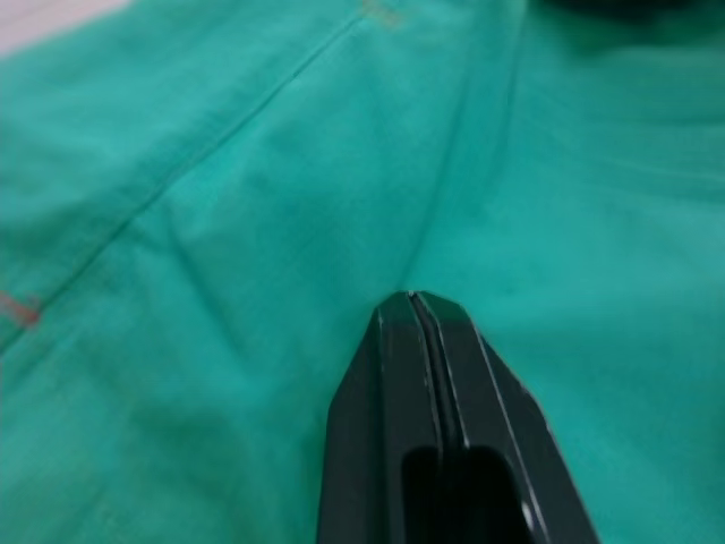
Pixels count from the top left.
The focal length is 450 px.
Depth-wise, of point (130, 477) and point (597, 265), the nearer is point (130, 477).
Depth-wise, of point (35, 341) and point (443, 235), the nearer is point (35, 341).
Depth-wise, of point (207, 24) and point (674, 467), the nearer is point (674, 467).
The 3D distance between point (130, 477) and point (443, 235) comes to 7.7 centimeters.
The camera's distance to point (370, 427) comes out to 6.2 centimeters.
